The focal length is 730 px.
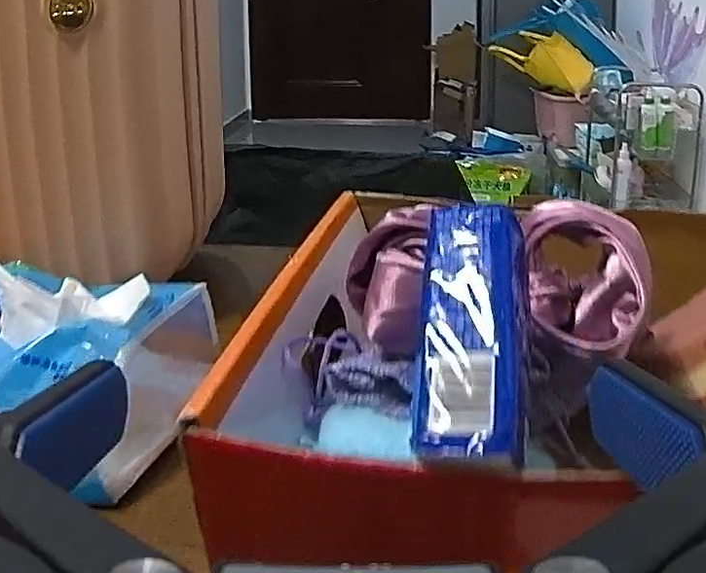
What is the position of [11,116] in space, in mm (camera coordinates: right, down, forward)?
(-177, -83, 340)

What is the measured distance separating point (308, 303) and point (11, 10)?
0.213m

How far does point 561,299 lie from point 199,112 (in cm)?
24.4

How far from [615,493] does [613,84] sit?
6.812ft

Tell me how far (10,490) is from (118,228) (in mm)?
301

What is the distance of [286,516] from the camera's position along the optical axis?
0.615 feet

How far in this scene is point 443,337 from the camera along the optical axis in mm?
180

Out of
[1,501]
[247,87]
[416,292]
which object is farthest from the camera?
[247,87]

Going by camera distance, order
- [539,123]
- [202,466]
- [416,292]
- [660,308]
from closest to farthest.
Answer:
[202,466], [416,292], [660,308], [539,123]

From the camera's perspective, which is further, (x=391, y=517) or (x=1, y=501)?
(x=391, y=517)

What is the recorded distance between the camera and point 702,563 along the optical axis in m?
0.061

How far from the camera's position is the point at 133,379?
26.4 cm

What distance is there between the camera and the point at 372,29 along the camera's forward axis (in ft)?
14.032

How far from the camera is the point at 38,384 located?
25.3cm

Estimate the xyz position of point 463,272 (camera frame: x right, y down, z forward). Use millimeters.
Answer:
(28, -3, 188)

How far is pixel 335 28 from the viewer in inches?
169.06

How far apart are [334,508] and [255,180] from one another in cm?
105.1

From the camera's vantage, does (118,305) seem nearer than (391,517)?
No

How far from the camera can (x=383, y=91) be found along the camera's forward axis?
14.533 feet

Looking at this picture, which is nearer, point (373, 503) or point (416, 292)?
point (373, 503)

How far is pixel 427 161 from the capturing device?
43.67 inches

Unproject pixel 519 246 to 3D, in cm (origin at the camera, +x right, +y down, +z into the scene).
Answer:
(4.5, -1.0, 19.5)

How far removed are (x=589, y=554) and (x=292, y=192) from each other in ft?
3.717
